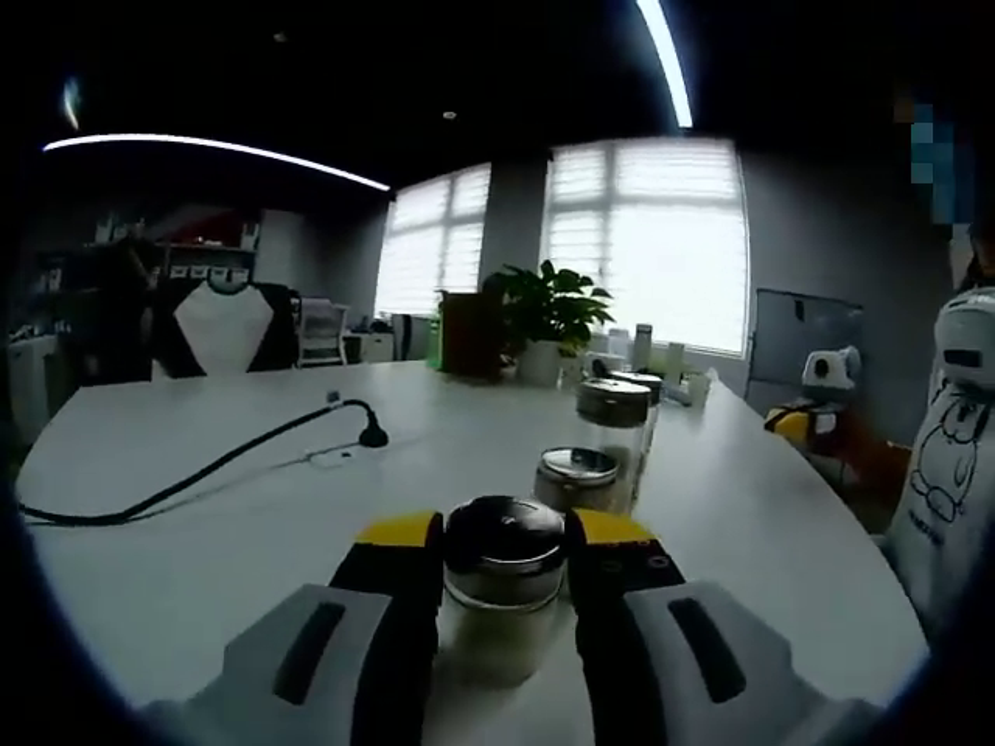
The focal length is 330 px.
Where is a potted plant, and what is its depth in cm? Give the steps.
Pixel: (554, 303)
Edge pixels: (506, 333), (605, 302)
Size in the image = √((605 − 506)² + (333 − 302)²) = 104 px
Actual size ≈ 30.6 cm
Depth = focal length × actual size / size in the image = 330 × 30.6 / 104 = 97.1 cm
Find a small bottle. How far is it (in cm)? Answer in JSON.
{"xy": [644, 330], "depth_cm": 111.1}
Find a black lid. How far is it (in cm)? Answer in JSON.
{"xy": [495, 532], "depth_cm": 9.8}
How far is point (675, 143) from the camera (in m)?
2.004
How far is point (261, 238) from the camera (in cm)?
346.2
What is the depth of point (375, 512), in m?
0.236
